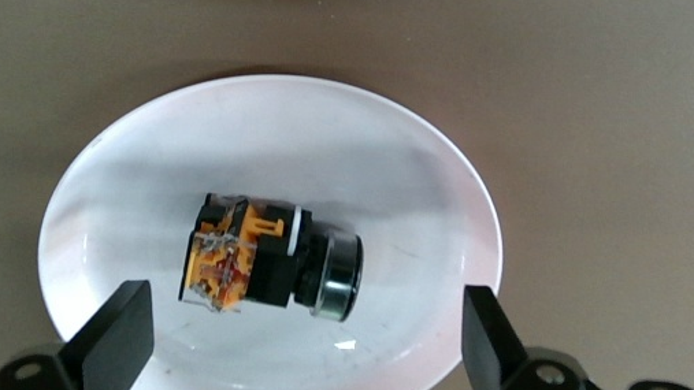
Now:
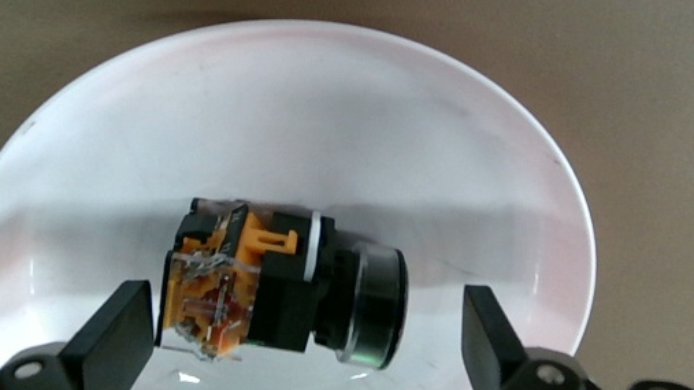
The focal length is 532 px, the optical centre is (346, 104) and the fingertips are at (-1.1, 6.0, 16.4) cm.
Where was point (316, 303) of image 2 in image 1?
[296, 272]
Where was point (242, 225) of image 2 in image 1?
[244, 214]
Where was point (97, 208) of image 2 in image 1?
[136, 198]
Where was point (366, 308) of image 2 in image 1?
[331, 277]
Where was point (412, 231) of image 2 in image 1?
[370, 223]
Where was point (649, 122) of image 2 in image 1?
[548, 145]
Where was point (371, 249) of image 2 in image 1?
[337, 235]
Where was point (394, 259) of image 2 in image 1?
[354, 242]
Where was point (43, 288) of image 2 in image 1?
[92, 257]
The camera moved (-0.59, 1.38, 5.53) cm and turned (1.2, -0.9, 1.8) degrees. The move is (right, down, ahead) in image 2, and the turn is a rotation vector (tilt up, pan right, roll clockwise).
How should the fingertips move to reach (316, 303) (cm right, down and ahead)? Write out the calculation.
Match in image 1: (296, 272)
Lens distortion: small
Without the rotation = (296, 272) rotated by (-1.2, 0.9, -1.8) degrees = (310, 285)
Shift in y = 285 - 303 = -18 px
Pixels from centre = 285 - 104 = 181 px
Depth = (focal length × move down - pixels from centre × move ahead) / shift = (532 × 1.38 - 181 × 5.53) / (-18) = (734.16 - 1000.93) / (-18) = -266.77 / (-18) = 14.8 cm
Right of the camera = (x - centre x) × depth / focal length = (316 - 346) × 14.8 / 532 = -0.8 cm
Down from the camera = (y - centre y) × depth / focal length = (303 - 104) × 14.8 / 532 = 5.5 cm
Offset = (right, down, depth) - fingertips = (-0.8, 5.5, 14.8) - (-1.1, 6.0, 16.4) = (0.3, -0.5, -1.6) cm
Would the fingertips close on that exact spot? yes
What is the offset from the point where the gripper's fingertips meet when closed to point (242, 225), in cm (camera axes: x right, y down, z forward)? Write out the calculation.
Match in image 1: (244, 214)
Lens distortion: small, but the shift is too small to rely on once the turn is undone
Depth ≈ 15.2 cm
Right of the camera = (x - centre x) × depth / focal length = (242 - 346) × 15.2 / 532 = -3.0 cm
Down from the camera = (y - centre y) × depth / focal length = (225 - 104) × 15.2 / 532 = 3.5 cm
Offset = (right, down, depth) - fingertips = (-3.0, 3.5, 15.2) - (-1.1, 6.0, 16.4) = (-1.9, -2.5, -1.2) cm
Would the fingertips close on that exact spot? no
